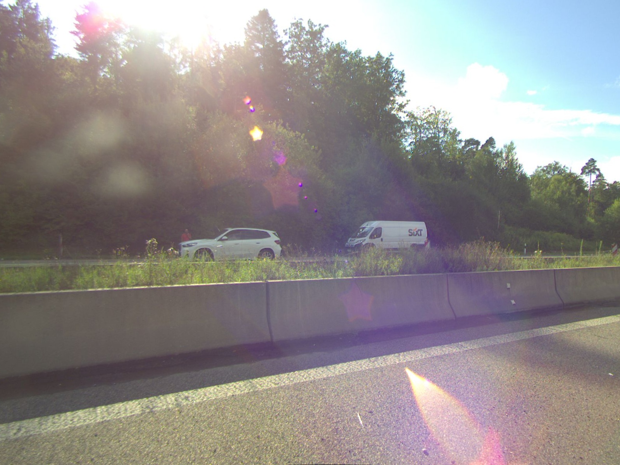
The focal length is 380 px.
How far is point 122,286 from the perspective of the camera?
456cm

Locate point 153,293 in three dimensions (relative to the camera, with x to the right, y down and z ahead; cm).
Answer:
(-185, 70, 463)

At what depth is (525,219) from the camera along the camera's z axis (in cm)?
4739

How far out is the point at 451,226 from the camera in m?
38.3

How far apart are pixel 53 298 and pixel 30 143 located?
76.7 ft

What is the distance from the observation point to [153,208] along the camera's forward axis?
2408cm

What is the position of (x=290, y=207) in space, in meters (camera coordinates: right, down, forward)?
(-1.48, -1.90, 30.22)

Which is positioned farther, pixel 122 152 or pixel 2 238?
pixel 122 152

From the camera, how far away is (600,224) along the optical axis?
55.3m

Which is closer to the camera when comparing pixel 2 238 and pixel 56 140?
pixel 2 238

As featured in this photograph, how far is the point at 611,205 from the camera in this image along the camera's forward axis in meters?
54.8

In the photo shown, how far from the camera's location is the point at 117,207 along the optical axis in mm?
22840

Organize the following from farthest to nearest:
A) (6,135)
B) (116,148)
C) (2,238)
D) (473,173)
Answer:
(473,173)
(116,148)
(6,135)
(2,238)

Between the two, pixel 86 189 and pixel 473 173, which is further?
pixel 473 173

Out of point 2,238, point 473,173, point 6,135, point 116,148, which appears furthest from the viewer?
point 473,173

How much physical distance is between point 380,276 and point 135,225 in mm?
21737

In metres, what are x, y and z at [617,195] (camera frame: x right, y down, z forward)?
(47.08, -5.39, 55.87)

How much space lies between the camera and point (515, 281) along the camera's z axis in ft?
25.9

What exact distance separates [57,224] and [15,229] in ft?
6.56

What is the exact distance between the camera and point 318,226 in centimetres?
2998

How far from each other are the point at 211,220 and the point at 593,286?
21.8 metres

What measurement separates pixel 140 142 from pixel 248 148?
22.1 ft

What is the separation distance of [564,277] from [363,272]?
222 inches
